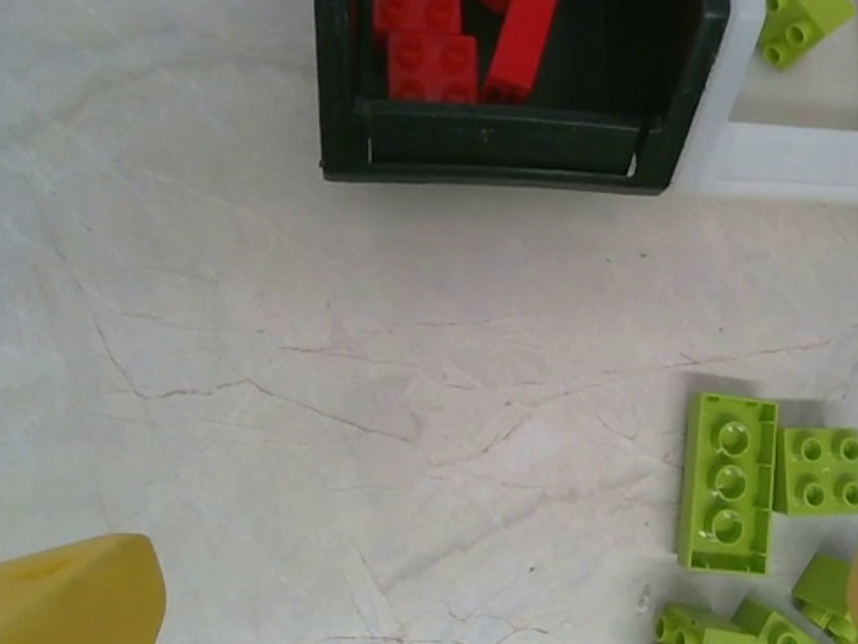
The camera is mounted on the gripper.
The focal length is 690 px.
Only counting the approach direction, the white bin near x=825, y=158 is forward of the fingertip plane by 7.0 in.
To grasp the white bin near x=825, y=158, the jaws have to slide right.
